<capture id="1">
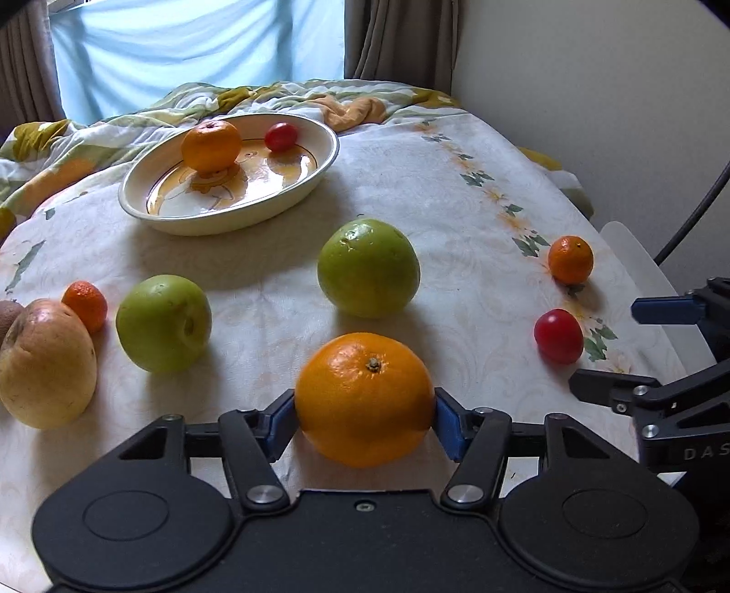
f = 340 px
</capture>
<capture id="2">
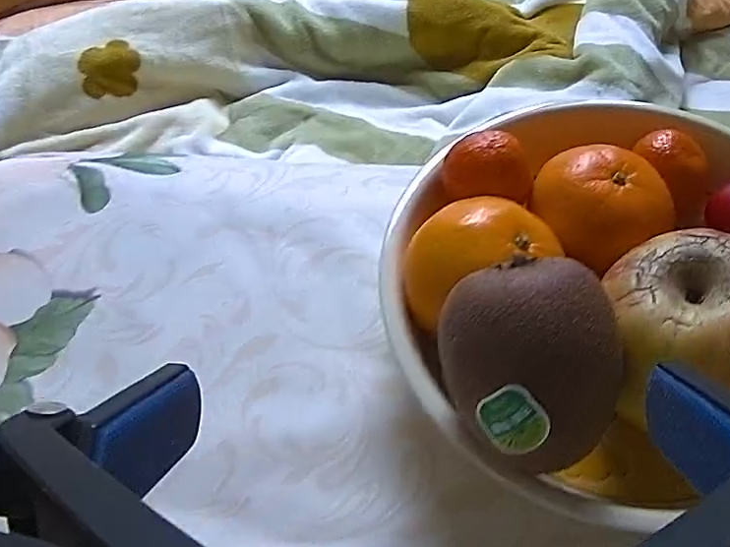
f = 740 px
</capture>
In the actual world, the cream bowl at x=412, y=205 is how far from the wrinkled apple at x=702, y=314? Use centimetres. 11.6 cm
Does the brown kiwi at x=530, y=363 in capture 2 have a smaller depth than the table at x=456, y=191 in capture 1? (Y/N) Y
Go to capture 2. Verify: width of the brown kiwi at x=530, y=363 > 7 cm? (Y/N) N
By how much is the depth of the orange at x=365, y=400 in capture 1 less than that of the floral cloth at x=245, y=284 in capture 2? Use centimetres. 18.0 cm
